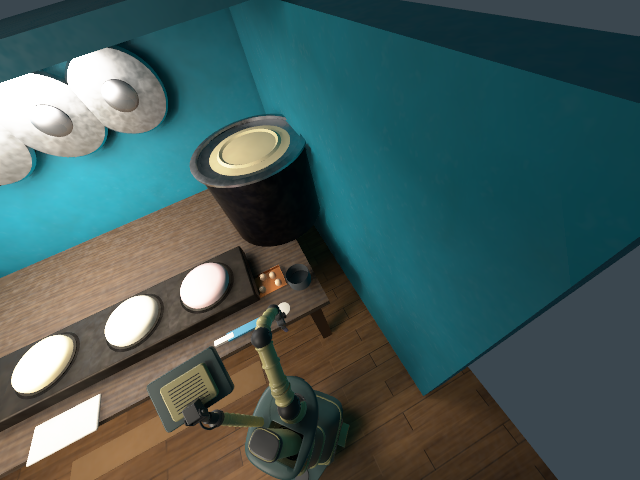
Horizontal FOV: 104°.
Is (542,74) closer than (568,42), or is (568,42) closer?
(542,74)

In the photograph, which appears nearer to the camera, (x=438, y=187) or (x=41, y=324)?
(x=438, y=187)

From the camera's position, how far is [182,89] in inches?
99.25

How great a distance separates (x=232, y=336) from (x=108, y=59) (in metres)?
2.445

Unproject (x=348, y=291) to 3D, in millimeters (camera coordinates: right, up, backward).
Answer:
(322, -581, -2833)

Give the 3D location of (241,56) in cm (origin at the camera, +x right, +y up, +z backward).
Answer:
(-79.5, 185.8, -254.3)

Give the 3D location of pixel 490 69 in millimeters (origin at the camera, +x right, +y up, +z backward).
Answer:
(322, 322, -474)

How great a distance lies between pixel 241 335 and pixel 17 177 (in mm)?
2589

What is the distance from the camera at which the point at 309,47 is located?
3.721ft

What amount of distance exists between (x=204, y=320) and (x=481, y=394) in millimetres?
2312

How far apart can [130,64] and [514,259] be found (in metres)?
2.991

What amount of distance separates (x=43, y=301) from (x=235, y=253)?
2018 mm

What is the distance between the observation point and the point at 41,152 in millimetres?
2389

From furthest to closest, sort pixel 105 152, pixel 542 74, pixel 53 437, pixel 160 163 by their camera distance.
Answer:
pixel 160 163 > pixel 105 152 > pixel 53 437 > pixel 542 74

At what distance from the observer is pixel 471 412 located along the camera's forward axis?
2019 millimetres

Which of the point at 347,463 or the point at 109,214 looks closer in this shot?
the point at 347,463

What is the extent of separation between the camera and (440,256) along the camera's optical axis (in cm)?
92.0

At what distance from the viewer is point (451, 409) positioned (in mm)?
2053

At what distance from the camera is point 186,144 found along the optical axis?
9.443 feet

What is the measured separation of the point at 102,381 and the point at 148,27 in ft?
7.471

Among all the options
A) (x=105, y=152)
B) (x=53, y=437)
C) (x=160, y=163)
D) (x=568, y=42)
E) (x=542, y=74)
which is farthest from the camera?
(x=160, y=163)

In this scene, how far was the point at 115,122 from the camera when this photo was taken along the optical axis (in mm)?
2340

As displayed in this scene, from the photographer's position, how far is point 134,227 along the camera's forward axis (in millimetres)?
2884
